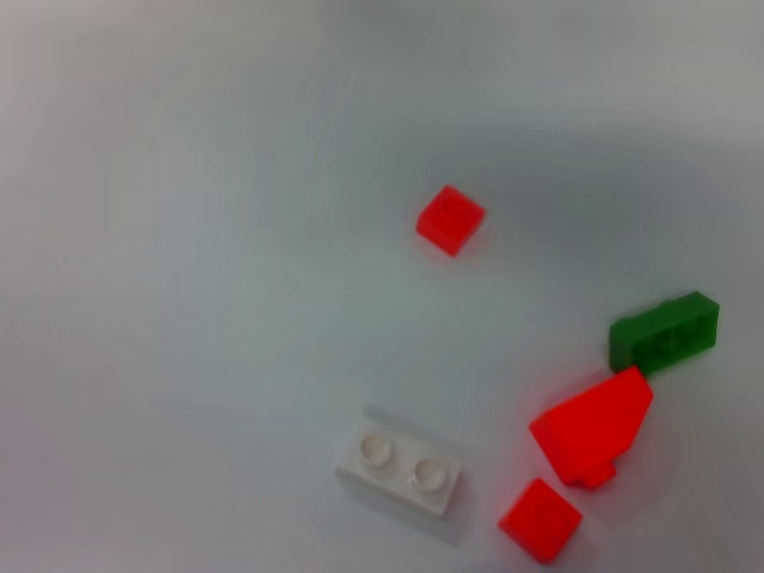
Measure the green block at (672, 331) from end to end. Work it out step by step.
True size: about 3.4 cm
Endpoints: (610, 356), (718, 313)
Size in the image = sqrt((718 - 610)^2 + (356 - 313)^2) = 116 px
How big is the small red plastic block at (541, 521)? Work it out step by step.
True size: about 1.7 cm
Endpoints: (521, 545), (562, 497)
Size in the image = sqrt((562 - 521)^2 + (545 - 497)^2) = 63 px
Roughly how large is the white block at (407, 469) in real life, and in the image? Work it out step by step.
True size: about 3.0 cm
Endpoints: (350, 444), (452, 490)
Size in the image = sqrt((452 - 350)^2 + (490 - 444)^2) = 112 px
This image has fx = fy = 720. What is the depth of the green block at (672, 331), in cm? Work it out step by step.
Distance = focal length * true size / size in the image = 720 * 3.4 / 116 = 21.1 cm
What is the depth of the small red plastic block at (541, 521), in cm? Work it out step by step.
Distance = focal length * true size / size in the image = 720 * 1.7 / 63 = 19.4 cm
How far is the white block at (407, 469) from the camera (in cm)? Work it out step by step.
Distance = focal length * true size / size in the image = 720 * 3.0 / 112 = 19.3 cm
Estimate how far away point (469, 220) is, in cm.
22.6
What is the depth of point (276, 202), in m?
0.232
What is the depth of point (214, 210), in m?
0.228
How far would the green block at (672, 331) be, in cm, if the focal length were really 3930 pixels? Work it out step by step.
Distance = focal length * true size / size in the image = 3930 * 3.4 / 116 = 115.2 cm
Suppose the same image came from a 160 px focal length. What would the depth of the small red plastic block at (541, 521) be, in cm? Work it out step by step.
Distance = focal length * true size / size in the image = 160 * 1.7 / 63 = 4.3 cm
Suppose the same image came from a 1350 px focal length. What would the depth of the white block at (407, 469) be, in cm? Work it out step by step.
Distance = focal length * true size / size in the image = 1350 * 3.0 / 112 = 36.2 cm
